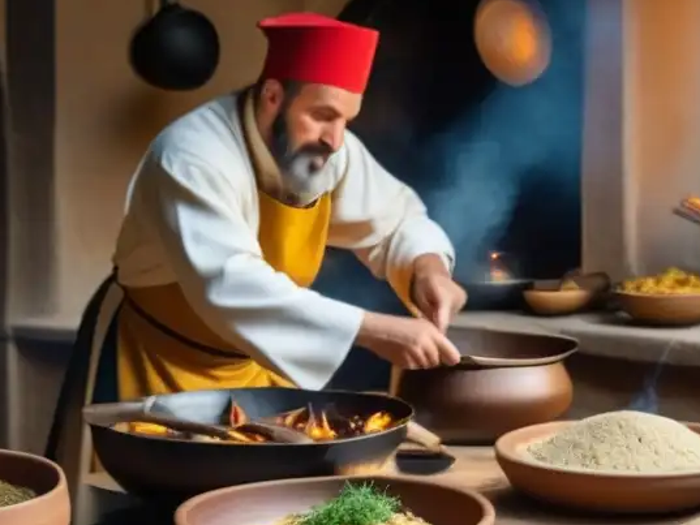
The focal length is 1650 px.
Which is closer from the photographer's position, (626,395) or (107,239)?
(626,395)

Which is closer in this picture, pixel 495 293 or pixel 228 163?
pixel 228 163

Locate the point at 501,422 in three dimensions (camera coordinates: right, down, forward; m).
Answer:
(0.25, 0.26, 2.69)

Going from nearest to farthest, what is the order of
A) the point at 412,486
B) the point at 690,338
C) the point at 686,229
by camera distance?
1. the point at 412,486
2. the point at 690,338
3. the point at 686,229

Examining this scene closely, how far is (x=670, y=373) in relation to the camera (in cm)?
433

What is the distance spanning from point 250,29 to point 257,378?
242cm

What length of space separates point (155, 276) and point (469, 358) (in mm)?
998

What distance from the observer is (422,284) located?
3370mm

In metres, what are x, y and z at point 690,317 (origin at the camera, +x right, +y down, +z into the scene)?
(0.92, 0.15, 4.40)

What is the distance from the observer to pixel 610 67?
4942 mm

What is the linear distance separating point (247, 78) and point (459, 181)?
0.81m

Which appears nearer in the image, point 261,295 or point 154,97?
point 261,295

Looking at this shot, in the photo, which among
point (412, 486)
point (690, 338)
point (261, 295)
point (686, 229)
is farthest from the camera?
point (686, 229)

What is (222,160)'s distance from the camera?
327cm

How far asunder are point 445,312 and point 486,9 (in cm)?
210

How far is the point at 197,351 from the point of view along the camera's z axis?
3.52 meters

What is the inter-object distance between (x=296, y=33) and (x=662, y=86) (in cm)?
200

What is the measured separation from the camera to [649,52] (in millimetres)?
4944

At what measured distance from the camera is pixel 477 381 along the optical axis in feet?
8.84

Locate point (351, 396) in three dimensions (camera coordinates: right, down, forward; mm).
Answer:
(2, 200, 2452)

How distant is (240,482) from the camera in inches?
83.7

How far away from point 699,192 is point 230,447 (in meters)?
3.23

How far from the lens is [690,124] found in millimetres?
5012
